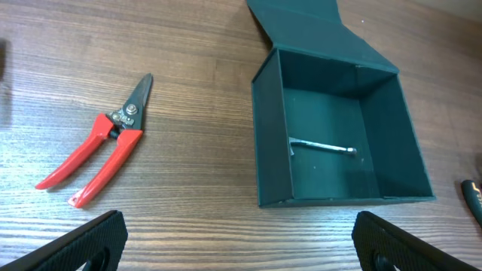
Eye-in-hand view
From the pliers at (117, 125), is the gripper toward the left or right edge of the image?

Right

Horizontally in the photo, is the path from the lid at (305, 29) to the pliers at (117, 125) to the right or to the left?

Left

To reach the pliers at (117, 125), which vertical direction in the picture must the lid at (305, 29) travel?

Down

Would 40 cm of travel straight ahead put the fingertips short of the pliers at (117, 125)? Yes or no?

No

